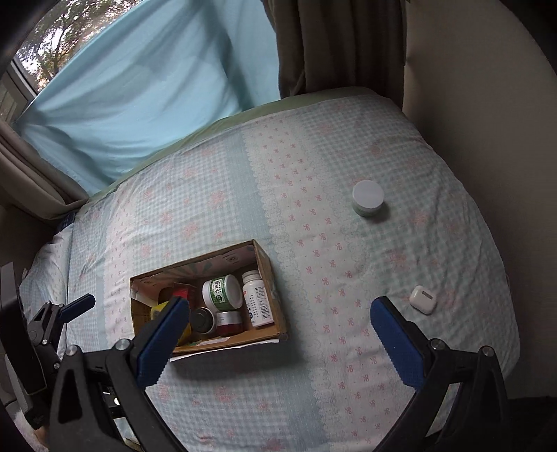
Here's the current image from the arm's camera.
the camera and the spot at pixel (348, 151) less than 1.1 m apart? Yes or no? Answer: yes
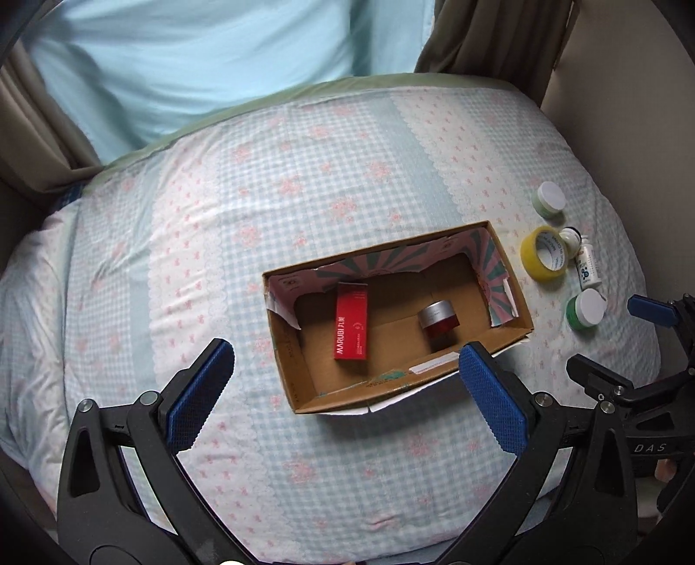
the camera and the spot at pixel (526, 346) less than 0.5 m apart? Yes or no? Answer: yes
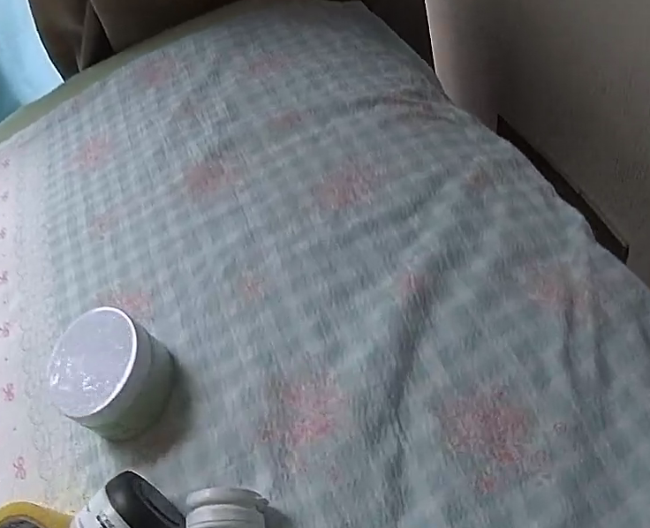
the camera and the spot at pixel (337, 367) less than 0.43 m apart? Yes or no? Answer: yes
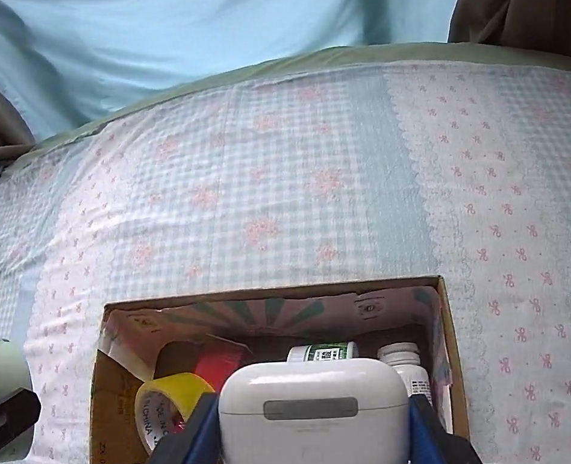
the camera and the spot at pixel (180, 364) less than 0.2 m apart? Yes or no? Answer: no
